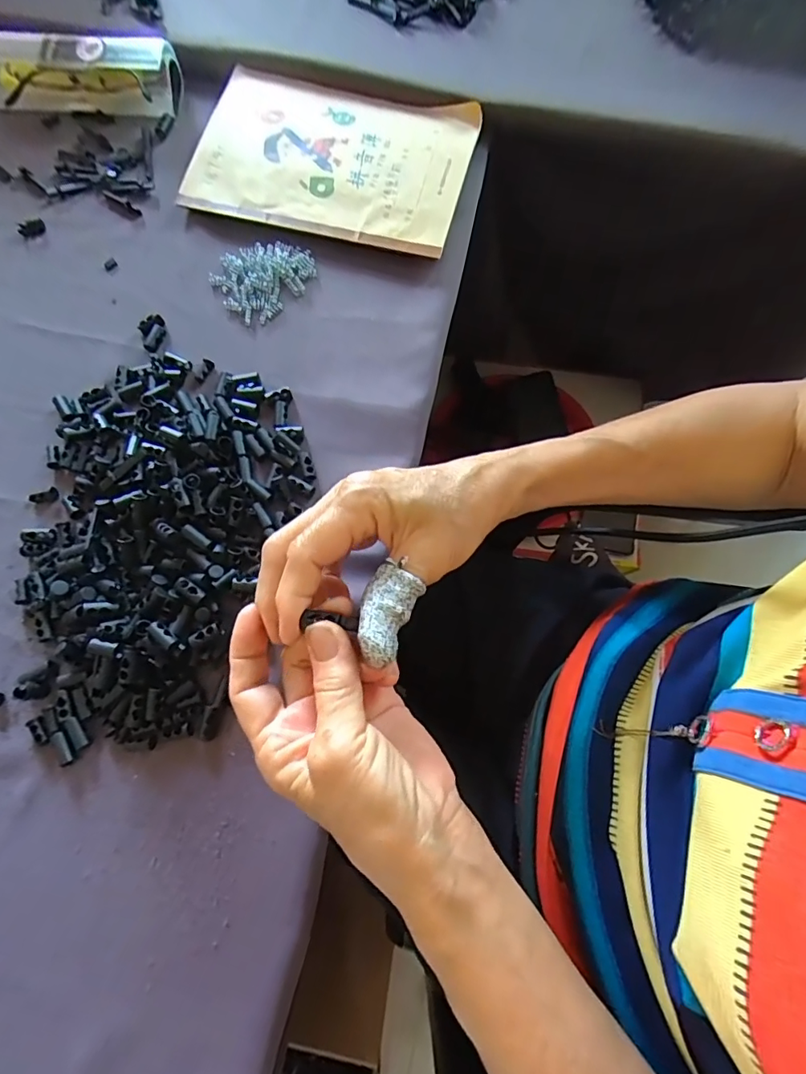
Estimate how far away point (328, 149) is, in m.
0.373
